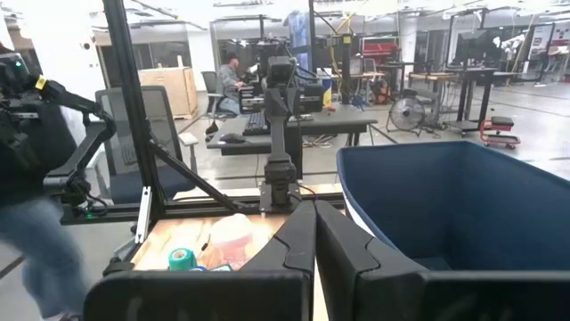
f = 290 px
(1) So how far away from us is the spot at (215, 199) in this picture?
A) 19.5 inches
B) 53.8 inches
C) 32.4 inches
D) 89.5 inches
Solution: C) 32.4 inches
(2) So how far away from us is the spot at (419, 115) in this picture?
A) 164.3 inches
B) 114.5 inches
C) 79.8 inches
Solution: B) 114.5 inches
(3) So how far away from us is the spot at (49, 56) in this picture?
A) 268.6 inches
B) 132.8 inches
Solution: B) 132.8 inches
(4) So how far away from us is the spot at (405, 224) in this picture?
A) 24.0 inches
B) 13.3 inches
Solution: A) 24.0 inches
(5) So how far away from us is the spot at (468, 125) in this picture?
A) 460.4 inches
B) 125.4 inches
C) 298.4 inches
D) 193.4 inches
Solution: B) 125.4 inches
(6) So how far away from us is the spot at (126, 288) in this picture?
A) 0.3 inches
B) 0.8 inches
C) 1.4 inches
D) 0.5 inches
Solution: C) 1.4 inches
